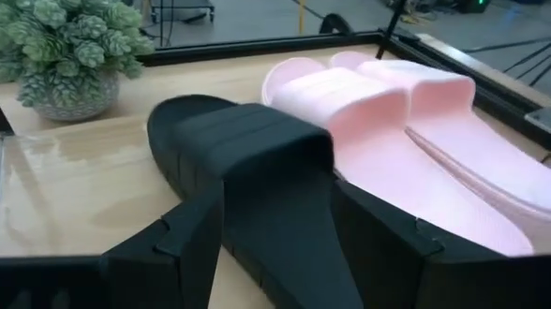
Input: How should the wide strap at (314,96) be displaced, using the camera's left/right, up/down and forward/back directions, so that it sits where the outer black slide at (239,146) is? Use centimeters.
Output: left 5.5 centimetres, then down 3.8 centimetres, then back 7.0 centimetres
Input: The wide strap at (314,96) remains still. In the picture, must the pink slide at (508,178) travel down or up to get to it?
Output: up
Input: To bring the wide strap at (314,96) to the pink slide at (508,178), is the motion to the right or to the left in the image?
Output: right
